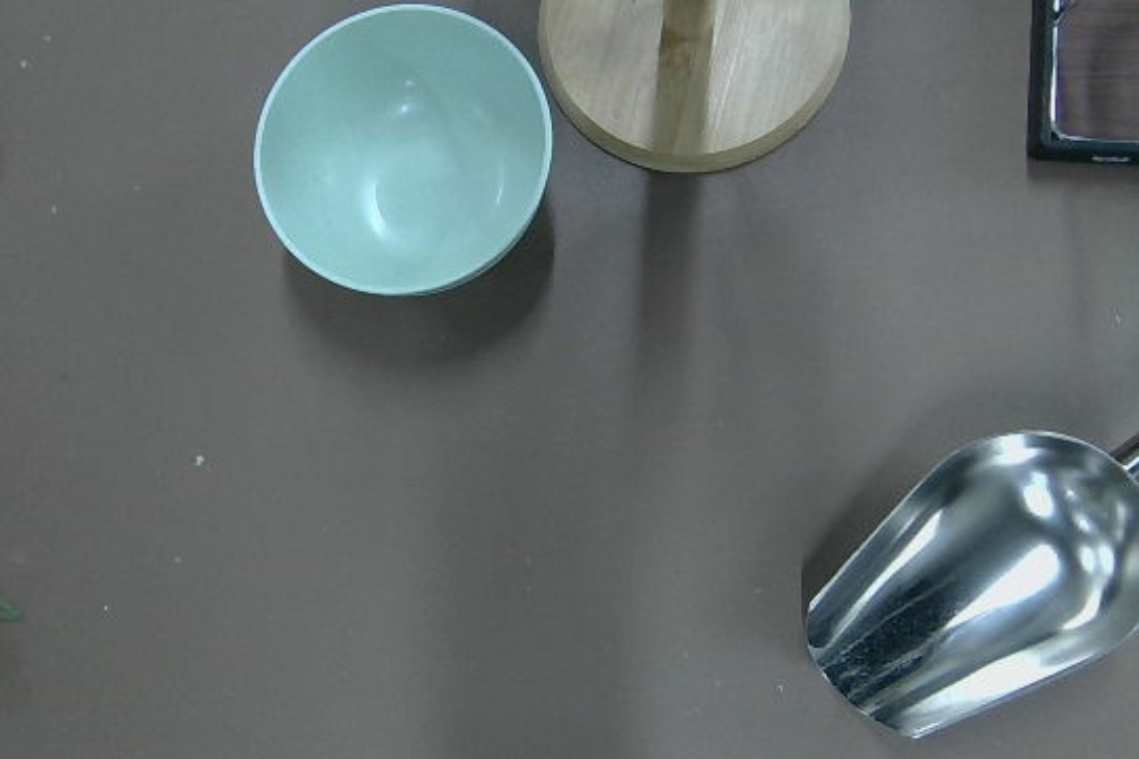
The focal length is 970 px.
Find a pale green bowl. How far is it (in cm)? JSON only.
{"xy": [405, 145], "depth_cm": 47.9}
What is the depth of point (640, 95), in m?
0.47
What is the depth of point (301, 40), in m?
0.50
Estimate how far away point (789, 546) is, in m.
0.44
